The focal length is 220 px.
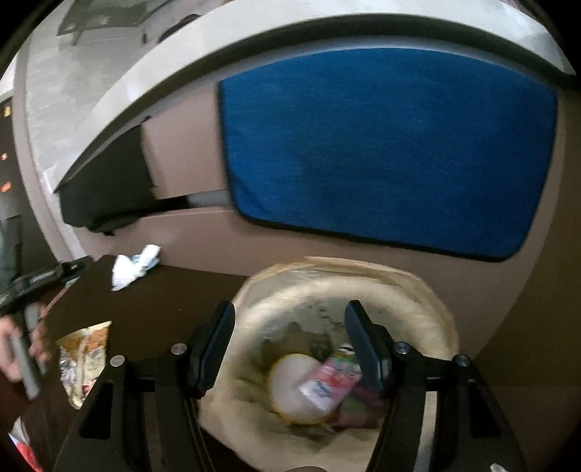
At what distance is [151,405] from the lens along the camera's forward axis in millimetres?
163

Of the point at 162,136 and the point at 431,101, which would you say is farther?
the point at 162,136

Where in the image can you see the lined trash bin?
(345, 327)

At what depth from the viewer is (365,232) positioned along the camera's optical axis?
222 mm

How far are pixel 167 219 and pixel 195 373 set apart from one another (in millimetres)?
329

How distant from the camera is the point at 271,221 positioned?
0.250m

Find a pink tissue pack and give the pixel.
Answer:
[329, 385]

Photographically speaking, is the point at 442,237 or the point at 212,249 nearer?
the point at 442,237

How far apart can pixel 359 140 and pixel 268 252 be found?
7.10 inches

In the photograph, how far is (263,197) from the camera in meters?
0.235

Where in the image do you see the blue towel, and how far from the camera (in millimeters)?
(389, 152), 169 millimeters

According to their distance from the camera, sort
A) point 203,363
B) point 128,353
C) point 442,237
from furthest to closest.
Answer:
1. point 128,353
2. point 442,237
3. point 203,363

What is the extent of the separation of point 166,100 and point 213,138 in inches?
3.93

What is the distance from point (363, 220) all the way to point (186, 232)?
265mm

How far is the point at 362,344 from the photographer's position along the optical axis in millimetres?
86

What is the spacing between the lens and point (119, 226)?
37.5 cm

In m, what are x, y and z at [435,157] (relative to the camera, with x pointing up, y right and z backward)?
(0.078, 0.128, -0.154)

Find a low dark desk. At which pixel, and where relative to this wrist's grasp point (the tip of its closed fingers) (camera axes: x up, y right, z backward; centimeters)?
(153,309), offset (-6.5, -22.0, -17.1)

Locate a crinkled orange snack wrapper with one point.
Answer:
(85, 359)

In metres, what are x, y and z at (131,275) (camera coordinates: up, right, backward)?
(-0.060, -0.318, -0.365)

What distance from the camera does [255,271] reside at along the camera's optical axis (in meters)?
0.324

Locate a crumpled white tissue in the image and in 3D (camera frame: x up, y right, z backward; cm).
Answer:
[134,265], at (-3.8, -30.6, -36.5)

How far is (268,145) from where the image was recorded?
20.0 centimetres
